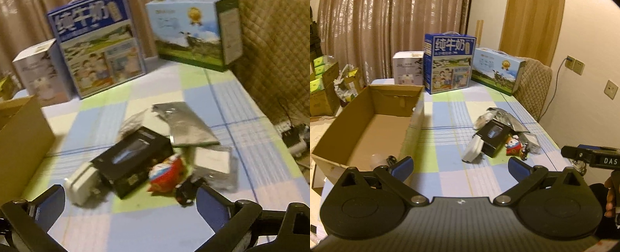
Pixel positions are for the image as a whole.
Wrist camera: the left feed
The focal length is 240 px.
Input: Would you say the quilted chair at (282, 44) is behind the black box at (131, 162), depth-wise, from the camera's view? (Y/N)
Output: Y.
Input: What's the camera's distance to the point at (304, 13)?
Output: 71.2 centimetres.
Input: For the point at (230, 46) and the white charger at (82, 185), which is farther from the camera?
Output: The point at (230, 46) is the farther one.
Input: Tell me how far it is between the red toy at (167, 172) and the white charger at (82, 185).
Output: About 13.3 centimetres, straight-line.
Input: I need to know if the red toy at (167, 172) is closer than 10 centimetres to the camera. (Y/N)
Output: N.
